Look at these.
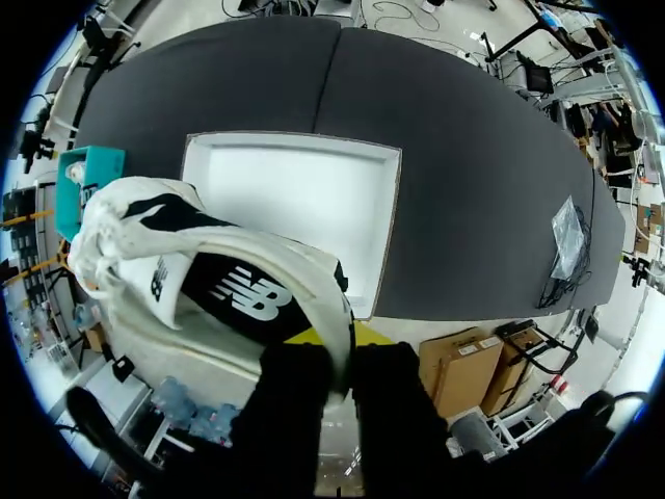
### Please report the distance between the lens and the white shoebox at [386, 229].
34.5 centimetres

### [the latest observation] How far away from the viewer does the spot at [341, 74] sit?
37.0 centimetres

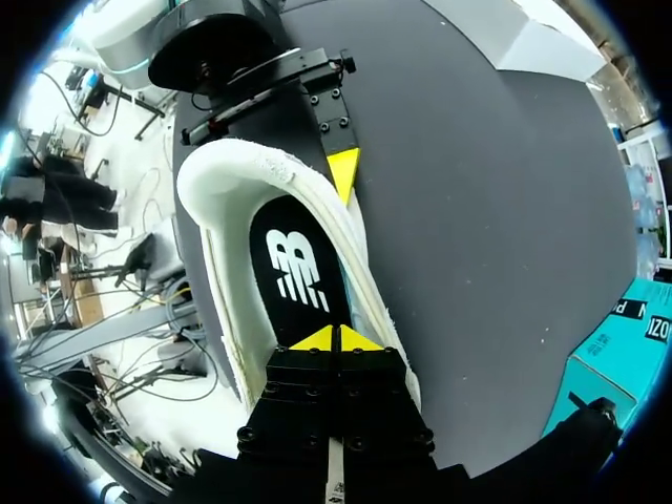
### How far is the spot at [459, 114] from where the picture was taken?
15.6 centimetres

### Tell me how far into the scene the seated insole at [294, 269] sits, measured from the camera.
14.0 centimetres

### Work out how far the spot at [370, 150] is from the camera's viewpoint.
17.0 centimetres

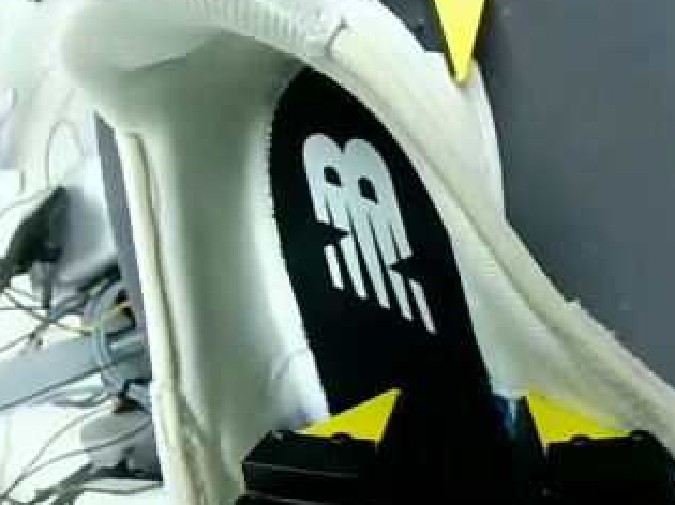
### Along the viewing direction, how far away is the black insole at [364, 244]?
12.8 centimetres

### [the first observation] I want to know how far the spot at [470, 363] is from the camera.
103.7 centimetres

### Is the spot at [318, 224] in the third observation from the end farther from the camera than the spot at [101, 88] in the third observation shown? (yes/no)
yes

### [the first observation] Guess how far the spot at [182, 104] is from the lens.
36.0 centimetres

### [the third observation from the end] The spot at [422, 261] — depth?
45.9 centimetres

